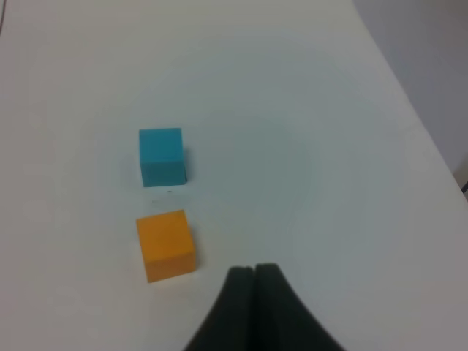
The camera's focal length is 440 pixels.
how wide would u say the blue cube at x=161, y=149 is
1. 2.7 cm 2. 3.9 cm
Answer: 2.
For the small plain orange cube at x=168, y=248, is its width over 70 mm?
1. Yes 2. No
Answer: 2.
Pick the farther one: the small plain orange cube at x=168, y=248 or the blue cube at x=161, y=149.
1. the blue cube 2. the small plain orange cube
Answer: 1.
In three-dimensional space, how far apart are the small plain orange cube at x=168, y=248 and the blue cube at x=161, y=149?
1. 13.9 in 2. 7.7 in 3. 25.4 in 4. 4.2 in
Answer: 4.
